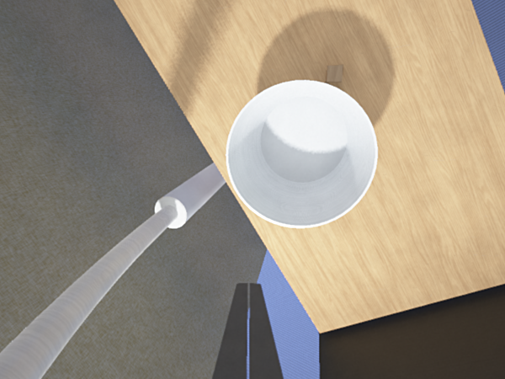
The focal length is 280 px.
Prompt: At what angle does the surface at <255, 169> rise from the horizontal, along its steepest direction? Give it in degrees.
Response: 83

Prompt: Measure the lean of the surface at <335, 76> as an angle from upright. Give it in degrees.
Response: 90

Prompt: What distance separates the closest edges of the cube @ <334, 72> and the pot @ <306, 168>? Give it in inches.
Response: 1.0

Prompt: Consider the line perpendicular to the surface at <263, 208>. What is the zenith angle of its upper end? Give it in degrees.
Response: 86

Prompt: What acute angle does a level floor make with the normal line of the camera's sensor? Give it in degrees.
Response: 68

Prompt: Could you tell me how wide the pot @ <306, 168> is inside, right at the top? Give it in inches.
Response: 8.8

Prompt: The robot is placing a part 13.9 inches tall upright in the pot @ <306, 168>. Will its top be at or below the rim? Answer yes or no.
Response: No

